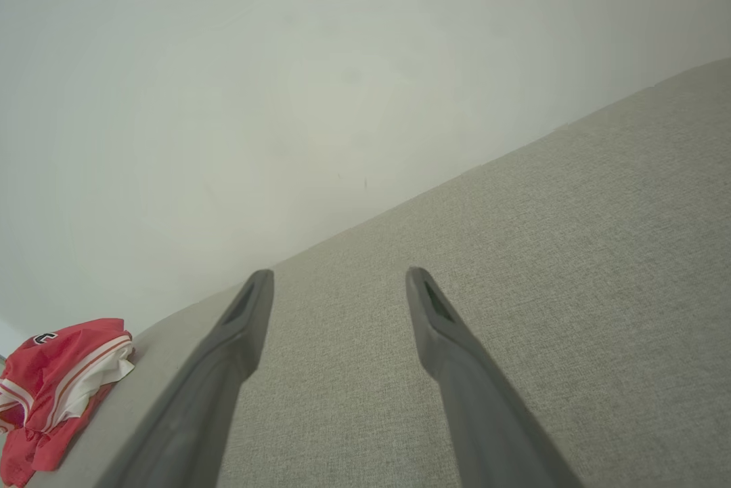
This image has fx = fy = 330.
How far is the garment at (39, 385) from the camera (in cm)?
43.3
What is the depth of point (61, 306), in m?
0.889
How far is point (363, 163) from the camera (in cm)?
60.0
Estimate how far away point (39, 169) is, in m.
0.666
